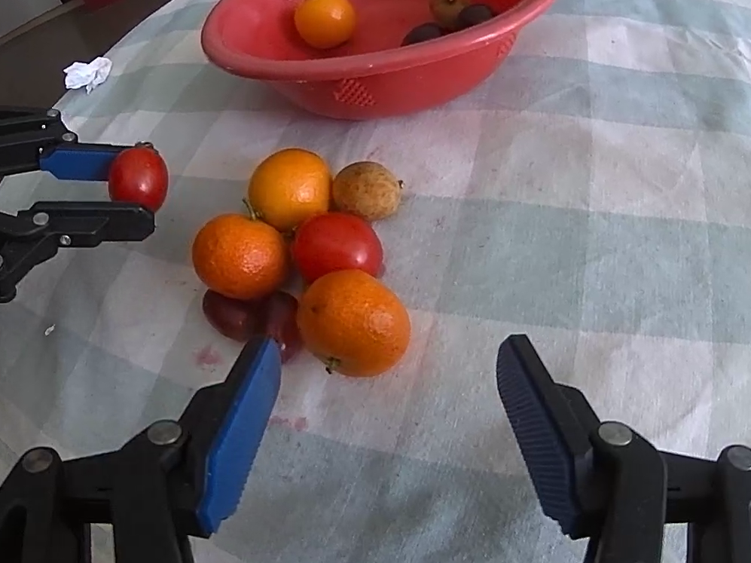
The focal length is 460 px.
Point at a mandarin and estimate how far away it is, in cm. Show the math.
Pixel: (239, 255)
Edge pixels: (193, 239), (287, 277)
Size in pixels = √((287 − 193)² + (277 − 239)²) = 101 px
Real size ≈ 3.9 cm
Depth = focal length × real size ÷ size in pixels = 460 × 3.9 ÷ 101 = 17.8 cm
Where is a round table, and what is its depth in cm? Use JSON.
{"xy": [685, 231], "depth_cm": 16.1}
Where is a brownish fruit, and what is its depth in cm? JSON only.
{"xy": [367, 191], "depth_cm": 18.4}
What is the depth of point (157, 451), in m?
0.07
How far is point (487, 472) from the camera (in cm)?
12.9
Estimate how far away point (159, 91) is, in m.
0.31
